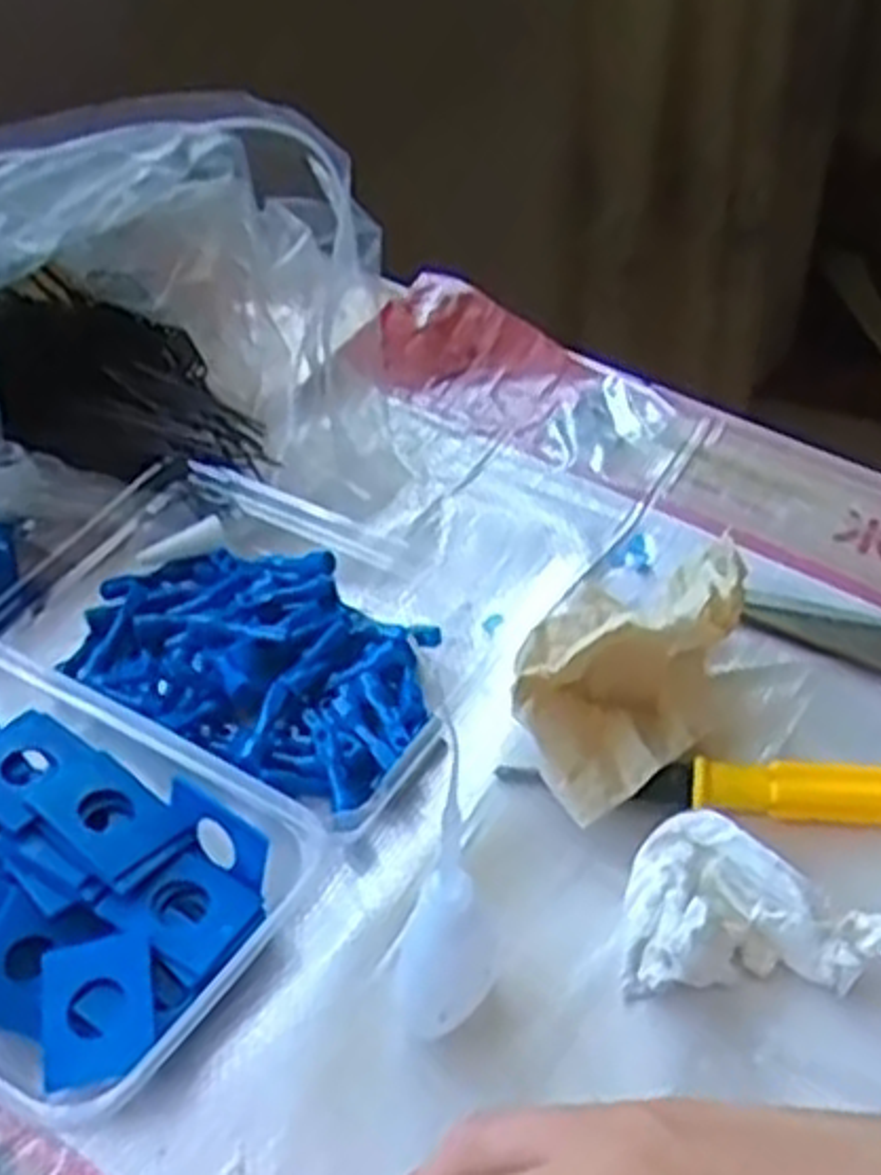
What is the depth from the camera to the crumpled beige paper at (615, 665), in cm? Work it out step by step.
Opposite edges: (525, 730), (742, 558)
True size across the view ≈ 9.6 cm
Apparent size = √((742 − 525)² + (730 − 558)²) = 277 px
Focal length ≈ 1290 px
Depth = focal length × true size / apparent size = 1290 × 9.6 / 277 = 44.7 cm
